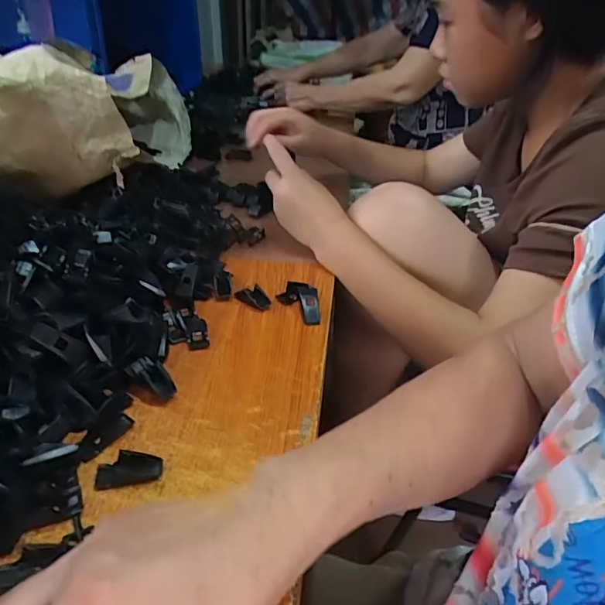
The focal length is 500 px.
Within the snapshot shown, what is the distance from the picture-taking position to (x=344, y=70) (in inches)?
69.41

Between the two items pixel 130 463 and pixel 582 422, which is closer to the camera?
pixel 582 422

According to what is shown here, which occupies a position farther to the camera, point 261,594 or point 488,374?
point 488,374

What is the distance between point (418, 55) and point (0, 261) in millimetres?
1103

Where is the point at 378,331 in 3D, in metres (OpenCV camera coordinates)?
(0.090, 0.034, 0.594)

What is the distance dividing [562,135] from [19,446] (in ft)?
1.834

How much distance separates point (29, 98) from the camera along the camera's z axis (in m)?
0.594

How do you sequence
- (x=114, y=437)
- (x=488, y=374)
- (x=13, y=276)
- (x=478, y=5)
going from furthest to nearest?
(x=478, y=5) > (x=13, y=276) > (x=114, y=437) > (x=488, y=374)

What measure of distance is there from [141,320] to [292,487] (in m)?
0.246

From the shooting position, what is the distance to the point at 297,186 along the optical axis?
0.583m

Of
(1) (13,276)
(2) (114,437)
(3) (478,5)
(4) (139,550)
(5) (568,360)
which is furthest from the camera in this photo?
(3) (478,5)

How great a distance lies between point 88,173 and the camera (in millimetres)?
675

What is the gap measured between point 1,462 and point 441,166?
76.2 cm

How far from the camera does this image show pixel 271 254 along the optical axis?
1.990 feet

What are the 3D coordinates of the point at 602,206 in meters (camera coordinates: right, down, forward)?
(0.283, -0.090, 0.474)

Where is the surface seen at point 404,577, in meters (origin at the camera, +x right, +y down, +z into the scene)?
(0.087, 0.235, 0.429)

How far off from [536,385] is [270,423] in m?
0.185

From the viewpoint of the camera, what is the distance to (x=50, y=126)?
623 millimetres

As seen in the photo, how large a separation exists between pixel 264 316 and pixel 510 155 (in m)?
0.436

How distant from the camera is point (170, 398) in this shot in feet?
1.287

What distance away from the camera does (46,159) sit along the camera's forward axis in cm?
65.5

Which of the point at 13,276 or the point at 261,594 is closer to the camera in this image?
the point at 261,594

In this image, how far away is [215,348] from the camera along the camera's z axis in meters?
0.448
